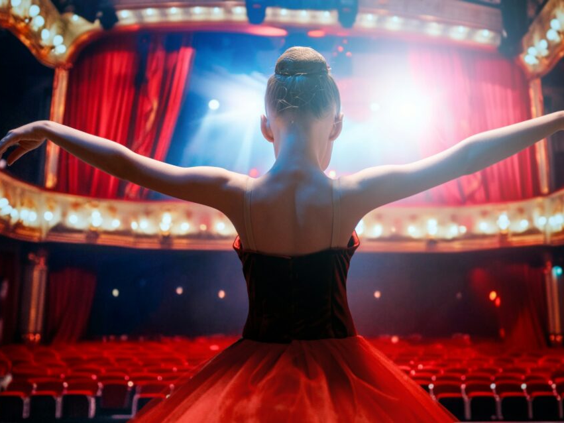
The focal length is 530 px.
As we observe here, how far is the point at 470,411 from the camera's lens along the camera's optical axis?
638 centimetres

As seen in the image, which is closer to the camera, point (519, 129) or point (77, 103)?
point (519, 129)

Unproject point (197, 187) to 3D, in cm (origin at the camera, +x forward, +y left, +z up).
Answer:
(145, 23, 7)

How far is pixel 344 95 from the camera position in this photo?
19.5 m

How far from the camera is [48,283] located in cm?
1676

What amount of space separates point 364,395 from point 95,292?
734 inches

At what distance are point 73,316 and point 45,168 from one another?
4756mm

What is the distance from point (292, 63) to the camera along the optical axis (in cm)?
155

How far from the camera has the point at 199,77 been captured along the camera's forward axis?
1954cm

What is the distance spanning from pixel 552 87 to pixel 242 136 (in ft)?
36.3

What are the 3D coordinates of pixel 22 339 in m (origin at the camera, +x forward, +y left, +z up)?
(15.76, 7.56, -3.74)

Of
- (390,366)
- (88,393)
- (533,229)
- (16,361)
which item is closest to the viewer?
(390,366)

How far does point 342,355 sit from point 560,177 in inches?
746

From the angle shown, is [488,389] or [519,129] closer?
[519,129]

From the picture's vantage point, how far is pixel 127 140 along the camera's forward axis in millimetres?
18682

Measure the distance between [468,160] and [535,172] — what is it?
59.1 feet

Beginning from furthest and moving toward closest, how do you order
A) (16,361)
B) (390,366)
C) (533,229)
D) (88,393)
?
(533,229) → (16,361) → (88,393) → (390,366)

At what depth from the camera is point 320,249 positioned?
1447mm

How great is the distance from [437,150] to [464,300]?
5.56 m

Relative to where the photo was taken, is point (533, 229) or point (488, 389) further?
point (533, 229)

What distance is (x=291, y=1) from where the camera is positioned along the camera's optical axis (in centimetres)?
1719

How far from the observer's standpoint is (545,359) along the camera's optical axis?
33.4 feet

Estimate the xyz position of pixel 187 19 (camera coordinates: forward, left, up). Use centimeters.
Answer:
(1885, 331, 677)
